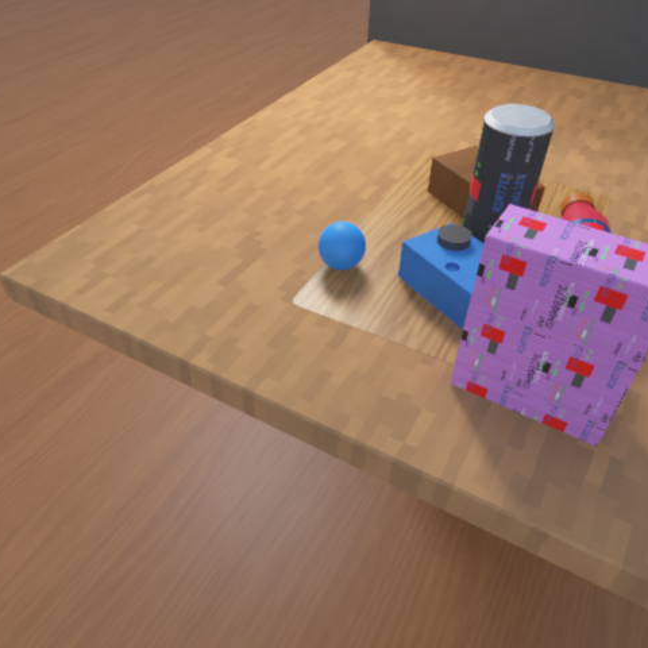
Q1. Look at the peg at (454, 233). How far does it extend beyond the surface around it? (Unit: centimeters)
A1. 0.8

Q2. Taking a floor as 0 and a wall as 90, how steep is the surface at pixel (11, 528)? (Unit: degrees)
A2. 0

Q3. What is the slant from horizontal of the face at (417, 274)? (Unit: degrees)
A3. 90

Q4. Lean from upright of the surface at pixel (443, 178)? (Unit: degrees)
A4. 0

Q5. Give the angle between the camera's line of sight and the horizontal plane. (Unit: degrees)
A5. 42

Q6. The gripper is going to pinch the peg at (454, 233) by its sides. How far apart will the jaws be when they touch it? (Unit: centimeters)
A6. 2.8

